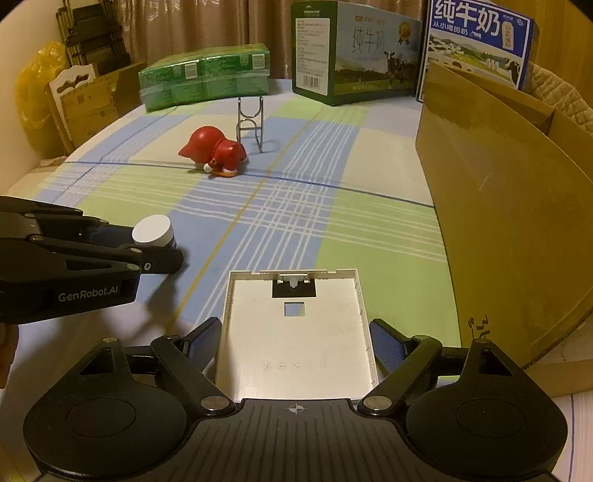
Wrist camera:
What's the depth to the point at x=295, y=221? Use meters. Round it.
roughly 0.23 meters
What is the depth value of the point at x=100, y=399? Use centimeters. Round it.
roughly 5 centimeters
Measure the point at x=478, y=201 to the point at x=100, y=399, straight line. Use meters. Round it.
roughly 0.20 meters
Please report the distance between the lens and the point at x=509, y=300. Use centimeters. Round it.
roughly 10 centimeters
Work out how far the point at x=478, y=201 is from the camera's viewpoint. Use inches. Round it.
roughly 6 inches
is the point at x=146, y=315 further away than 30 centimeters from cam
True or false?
false
